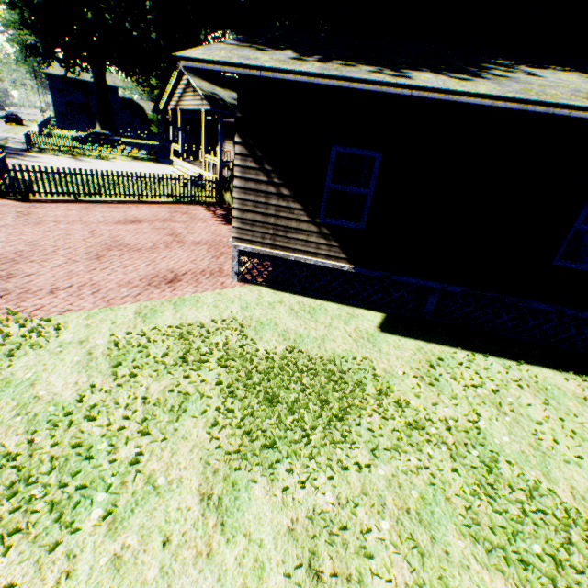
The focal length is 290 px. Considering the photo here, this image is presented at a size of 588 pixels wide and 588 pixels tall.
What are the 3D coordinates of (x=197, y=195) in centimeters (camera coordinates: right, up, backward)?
(-568, 578, -1722)

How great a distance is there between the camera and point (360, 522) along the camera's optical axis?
317 cm

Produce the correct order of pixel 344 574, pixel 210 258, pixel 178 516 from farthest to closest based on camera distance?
pixel 210 258
pixel 178 516
pixel 344 574

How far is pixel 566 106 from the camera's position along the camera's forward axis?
4.12 m

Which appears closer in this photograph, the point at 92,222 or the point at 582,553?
the point at 582,553

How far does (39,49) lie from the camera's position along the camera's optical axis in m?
38.8

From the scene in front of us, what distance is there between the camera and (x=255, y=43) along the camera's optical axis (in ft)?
20.4

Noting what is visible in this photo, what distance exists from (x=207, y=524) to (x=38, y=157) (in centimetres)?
2845

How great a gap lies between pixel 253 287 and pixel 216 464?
4793 mm

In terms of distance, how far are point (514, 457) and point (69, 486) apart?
5.60 meters

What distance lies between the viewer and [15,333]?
16.3 feet

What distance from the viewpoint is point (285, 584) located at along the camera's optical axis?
104 inches

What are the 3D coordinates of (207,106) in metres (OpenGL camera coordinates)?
(-4.90, 10.59, -16.58)

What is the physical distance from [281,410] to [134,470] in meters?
1.92

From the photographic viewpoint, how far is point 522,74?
5605 millimetres

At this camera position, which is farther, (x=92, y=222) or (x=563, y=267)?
(x=92, y=222)

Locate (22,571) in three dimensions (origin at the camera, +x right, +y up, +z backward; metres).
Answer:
(-2.28, -2.34, -2.47)

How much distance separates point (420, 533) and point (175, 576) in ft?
8.09

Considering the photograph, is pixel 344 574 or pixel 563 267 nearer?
pixel 344 574

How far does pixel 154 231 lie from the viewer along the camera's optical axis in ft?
34.8

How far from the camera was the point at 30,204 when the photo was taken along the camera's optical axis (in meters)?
11.4

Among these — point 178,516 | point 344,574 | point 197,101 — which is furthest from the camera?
point 197,101

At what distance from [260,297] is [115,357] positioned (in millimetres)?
3408
